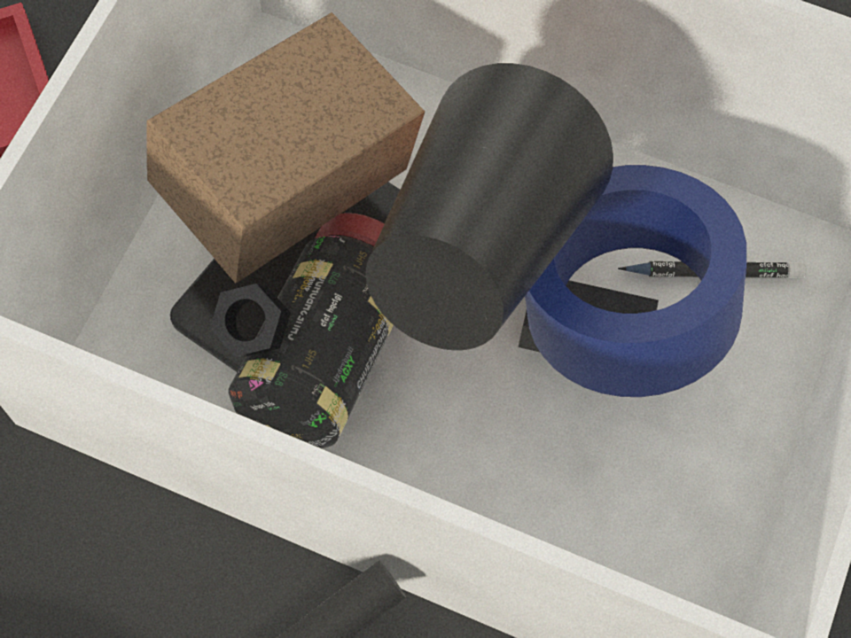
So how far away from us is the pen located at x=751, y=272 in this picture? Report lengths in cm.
77 cm
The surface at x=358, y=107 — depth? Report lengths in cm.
68 cm
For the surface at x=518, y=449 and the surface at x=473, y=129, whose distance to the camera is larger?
The surface at x=518, y=449
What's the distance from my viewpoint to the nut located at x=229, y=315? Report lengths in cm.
67 cm
